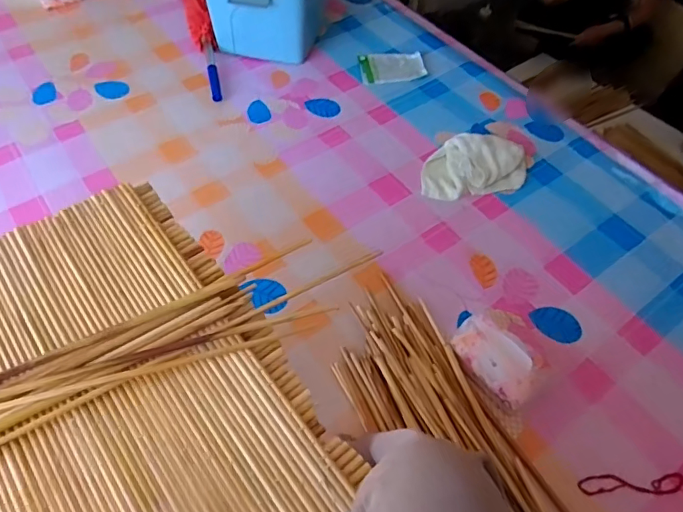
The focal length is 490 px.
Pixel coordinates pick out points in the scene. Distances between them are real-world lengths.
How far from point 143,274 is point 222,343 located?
0.442 feet

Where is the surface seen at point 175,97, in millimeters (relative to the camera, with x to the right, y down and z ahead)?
(-385, -367, 1124)

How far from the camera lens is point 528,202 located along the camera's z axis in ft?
3.414

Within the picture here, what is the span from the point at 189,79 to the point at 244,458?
94.6cm

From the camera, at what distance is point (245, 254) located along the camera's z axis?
91.2 centimetres

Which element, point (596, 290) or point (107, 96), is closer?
point (596, 290)

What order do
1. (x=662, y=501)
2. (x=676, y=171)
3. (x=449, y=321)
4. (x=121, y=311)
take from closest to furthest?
(x=121, y=311) < (x=662, y=501) < (x=449, y=321) < (x=676, y=171)

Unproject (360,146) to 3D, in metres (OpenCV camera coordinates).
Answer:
(0.042, -0.246, 1.100)

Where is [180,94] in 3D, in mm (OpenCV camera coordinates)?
(-377, -376, 1130)

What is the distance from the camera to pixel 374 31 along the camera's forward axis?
4.273 feet

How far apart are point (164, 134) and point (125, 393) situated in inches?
28.44

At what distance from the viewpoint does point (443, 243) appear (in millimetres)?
958

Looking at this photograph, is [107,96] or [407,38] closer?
[107,96]

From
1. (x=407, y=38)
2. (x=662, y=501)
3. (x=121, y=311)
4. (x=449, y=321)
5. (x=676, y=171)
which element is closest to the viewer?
(x=121, y=311)

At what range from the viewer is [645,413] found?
792 mm

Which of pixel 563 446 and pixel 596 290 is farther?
pixel 596 290

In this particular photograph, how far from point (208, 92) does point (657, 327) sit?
1.044 metres

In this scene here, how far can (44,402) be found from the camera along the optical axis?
483mm

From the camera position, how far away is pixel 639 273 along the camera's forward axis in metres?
0.938

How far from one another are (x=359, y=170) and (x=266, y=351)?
0.576 m

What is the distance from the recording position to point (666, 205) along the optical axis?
1.020m

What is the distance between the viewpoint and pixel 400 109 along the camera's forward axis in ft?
3.804

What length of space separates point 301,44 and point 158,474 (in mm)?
1020
